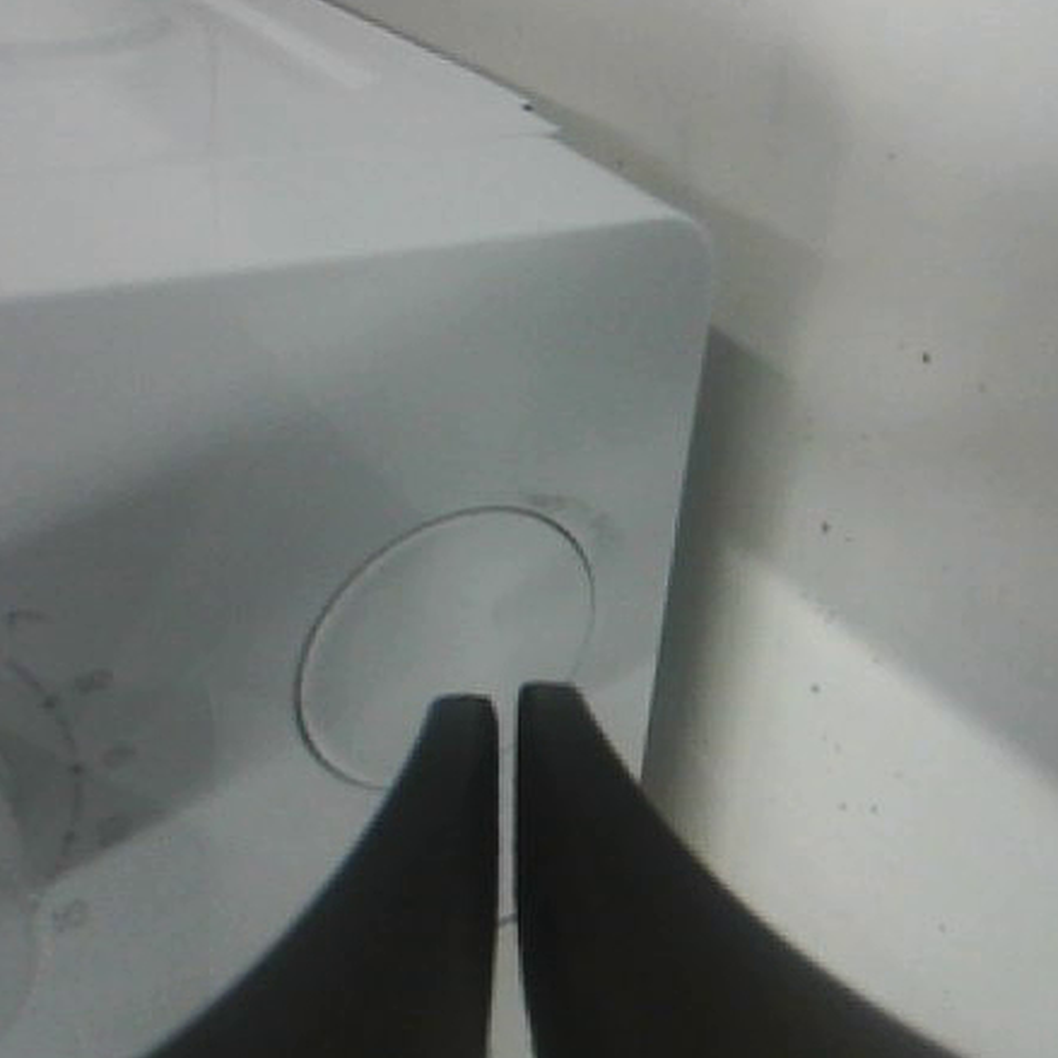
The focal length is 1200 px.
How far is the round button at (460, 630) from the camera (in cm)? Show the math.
True size ≈ 3.4 cm
Edges: (299, 703), (589, 572)
Size in the image = √((589 - 299)² + (703 - 572)²) = 318 px
Distance from the camera = focal length · true size / size in the image = 1200 · 3.4 / 318 = 12.8 cm
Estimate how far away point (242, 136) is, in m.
0.13
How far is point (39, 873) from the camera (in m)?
0.11
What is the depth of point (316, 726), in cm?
12.3
